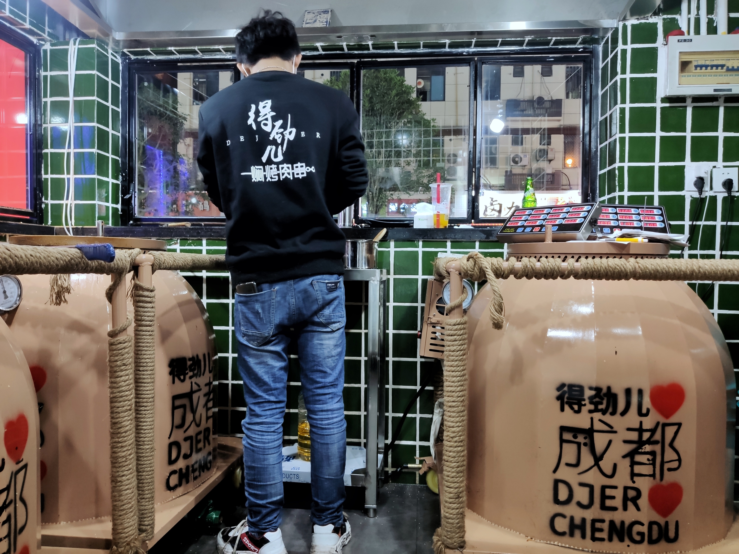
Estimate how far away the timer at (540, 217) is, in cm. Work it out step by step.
Opposite edges: (501, 226), (596, 219)
Actual span: about 26.4 cm
Apparent span = sqrt((596 - 501)^2 + (226 - 219)^2) = 95 px
Focal length: about 550 px
Distance from the camera = focal length * actual span / apparent span = 550 * 26.4 / 95 = 152.8 cm
